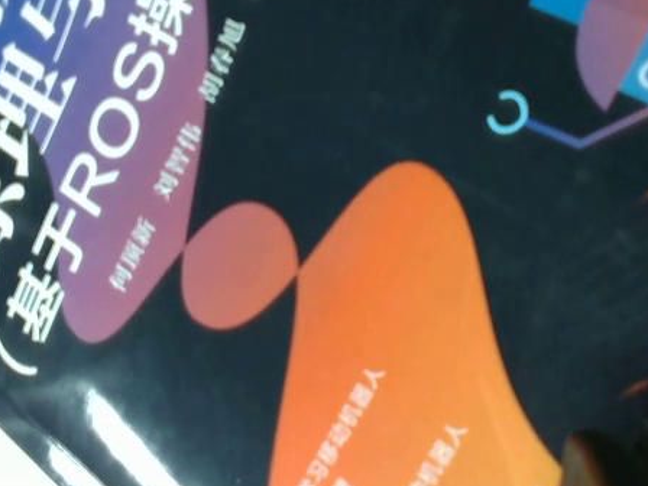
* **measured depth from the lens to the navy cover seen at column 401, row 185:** 140 millimetres
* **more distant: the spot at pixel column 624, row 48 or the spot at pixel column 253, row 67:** the spot at pixel column 253, row 67
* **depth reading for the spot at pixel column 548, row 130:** 129 millimetres
